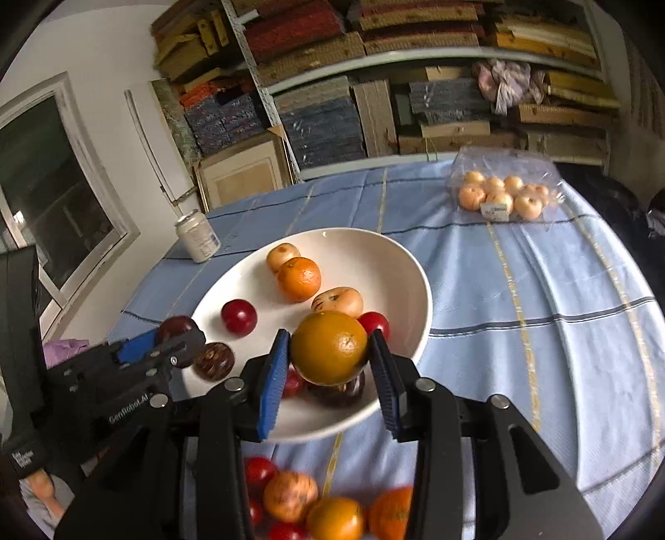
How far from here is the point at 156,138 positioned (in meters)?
1.095

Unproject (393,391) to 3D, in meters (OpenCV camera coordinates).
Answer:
(0.021, 0.039, 0.076)

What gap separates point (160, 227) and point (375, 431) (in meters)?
1.510

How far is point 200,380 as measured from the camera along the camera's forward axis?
0.206 metres

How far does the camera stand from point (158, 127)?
1.082 metres

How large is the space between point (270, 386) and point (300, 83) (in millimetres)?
1324

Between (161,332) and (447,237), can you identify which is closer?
(161,332)

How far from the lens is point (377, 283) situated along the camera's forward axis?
26.3 centimetres

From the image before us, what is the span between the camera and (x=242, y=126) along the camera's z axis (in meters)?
1.235

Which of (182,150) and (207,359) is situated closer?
(207,359)

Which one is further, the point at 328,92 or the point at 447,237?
the point at 328,92

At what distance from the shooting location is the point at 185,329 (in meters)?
0.169

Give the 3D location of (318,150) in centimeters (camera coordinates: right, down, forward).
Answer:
(-5.3, -64.4, 123.0)

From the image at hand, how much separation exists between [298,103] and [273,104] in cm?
13.7

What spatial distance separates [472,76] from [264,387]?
4.618ft

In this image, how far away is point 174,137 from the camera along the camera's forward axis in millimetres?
1201

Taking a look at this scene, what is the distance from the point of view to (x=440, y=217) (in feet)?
1.078

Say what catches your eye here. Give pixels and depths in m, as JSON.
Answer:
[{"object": "yellow-orange fruit", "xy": [328, 348], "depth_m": 0.105}]
